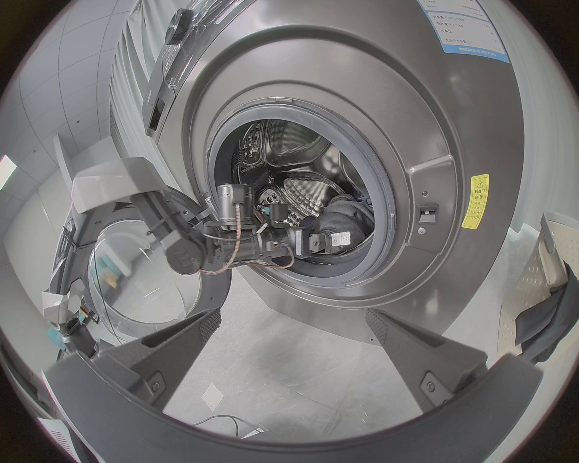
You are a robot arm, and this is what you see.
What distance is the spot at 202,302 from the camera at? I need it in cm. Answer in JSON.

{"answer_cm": 38.0}

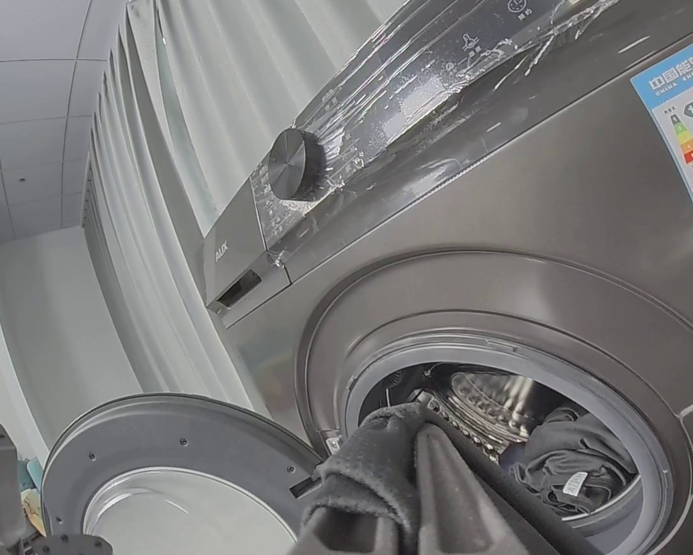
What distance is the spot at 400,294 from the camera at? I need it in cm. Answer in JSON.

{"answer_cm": 26.2}

